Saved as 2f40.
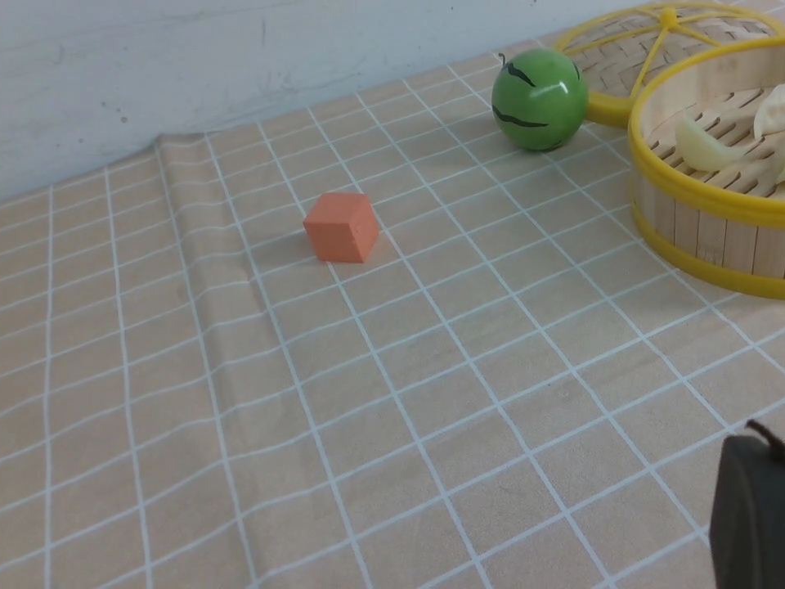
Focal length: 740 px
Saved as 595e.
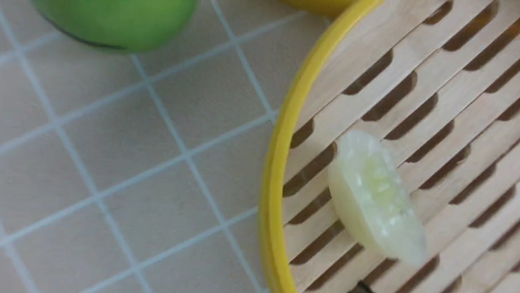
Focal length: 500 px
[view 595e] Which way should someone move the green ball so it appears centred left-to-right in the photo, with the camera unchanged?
right
